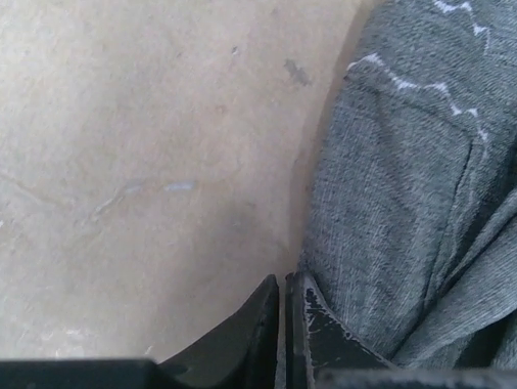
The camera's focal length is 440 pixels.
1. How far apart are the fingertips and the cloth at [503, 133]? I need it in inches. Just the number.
3.6
